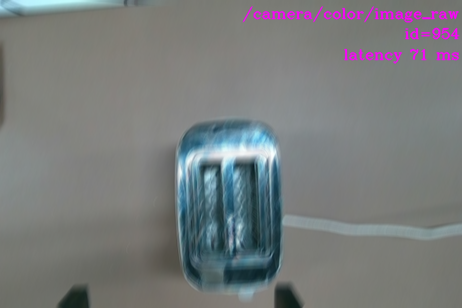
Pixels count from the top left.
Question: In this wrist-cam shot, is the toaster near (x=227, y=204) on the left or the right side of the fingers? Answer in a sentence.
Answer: In the photo, the toaster near (x=227, y=204) is found to the right of the gripper.

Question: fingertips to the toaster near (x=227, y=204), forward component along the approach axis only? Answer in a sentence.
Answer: The along-axis distance from the fingertips to the toaster near (x=227, y=204) works out to 29.7 cm.

